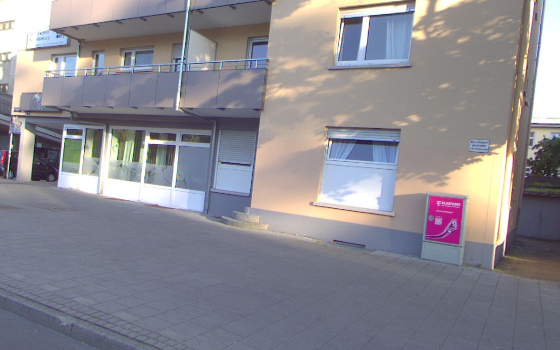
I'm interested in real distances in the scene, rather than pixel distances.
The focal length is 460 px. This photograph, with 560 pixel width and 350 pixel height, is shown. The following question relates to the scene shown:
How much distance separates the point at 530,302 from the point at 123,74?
14.4 meters

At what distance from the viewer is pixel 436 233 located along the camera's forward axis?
9736 mm

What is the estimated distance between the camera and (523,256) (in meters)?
14.2

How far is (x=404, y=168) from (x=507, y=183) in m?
2.00

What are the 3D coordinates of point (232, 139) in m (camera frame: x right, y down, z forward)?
(-1.51, -1.08, 14.36)

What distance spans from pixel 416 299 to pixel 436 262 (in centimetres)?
324

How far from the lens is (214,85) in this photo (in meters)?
12.8

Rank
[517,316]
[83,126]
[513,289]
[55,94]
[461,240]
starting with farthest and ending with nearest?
[83,126], [55,94], [461,240], [513,289], [517,316]

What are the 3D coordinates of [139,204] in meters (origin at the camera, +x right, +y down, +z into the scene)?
(-4.85, 0.97, 15.44)

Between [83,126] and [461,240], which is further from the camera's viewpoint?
[83,126]

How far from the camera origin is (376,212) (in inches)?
418

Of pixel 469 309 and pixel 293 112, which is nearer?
pixel 469 309

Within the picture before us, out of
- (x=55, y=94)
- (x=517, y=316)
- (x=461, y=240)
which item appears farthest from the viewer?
(x=55, y=94)

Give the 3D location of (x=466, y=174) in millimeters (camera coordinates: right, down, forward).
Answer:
(3745, -8, 9910)

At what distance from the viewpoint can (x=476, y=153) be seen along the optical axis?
32.3 feet

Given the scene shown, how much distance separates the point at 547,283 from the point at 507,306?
2556 millimetres

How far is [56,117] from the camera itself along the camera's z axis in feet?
60.3

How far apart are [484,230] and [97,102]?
11953 millimetres

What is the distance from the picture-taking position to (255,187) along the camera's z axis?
39.8ft

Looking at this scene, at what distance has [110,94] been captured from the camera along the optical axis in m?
14.7

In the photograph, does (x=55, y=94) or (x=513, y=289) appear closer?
(x=513, y=289)

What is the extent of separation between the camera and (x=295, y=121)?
1172 cm

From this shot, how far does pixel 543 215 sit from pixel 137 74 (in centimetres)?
2263
